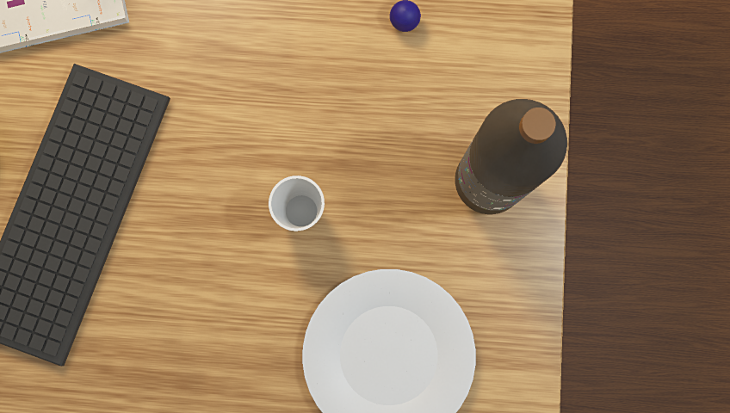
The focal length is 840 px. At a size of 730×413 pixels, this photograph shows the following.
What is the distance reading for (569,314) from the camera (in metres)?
1.92

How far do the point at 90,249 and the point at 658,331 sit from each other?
1.34 meters

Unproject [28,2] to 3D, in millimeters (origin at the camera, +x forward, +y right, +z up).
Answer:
(1082, -431, 262)

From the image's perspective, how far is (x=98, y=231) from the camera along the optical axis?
3.424 feet

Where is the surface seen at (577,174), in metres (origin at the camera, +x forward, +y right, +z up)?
(1.957, 0.492, 0.075)

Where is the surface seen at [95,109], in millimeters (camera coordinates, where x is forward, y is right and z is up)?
(1067, -340, 122)

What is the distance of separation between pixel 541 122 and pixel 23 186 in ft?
2.16

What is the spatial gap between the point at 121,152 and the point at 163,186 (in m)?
0.07

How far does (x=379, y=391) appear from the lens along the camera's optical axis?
1029 mm

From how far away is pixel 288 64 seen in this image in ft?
3.57

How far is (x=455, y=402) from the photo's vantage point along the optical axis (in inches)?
40.08

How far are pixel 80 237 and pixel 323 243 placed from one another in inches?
11.80

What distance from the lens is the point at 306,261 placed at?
3.461 ft

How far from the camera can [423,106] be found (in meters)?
1.08

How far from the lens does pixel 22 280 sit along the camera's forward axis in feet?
3.40

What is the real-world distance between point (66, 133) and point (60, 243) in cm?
14.0

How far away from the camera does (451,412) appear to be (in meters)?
1.02

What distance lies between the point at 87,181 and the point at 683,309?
55.11 inches
